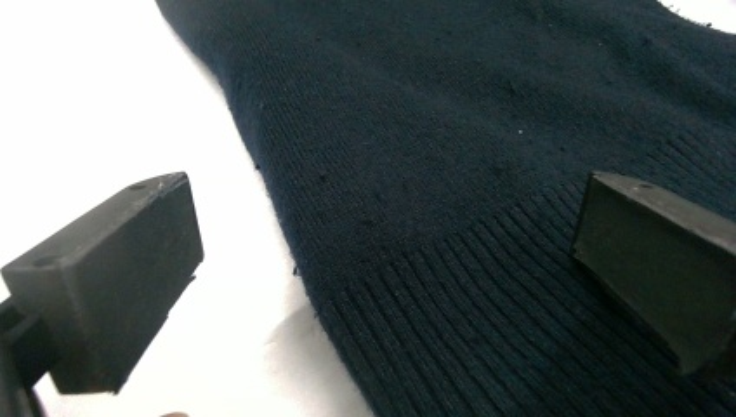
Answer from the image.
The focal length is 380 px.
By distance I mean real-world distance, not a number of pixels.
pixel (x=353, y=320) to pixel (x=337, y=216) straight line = 26 millimetres
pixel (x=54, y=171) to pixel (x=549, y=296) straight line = 174 millimetres
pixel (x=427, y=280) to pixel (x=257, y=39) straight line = 140 millimetres
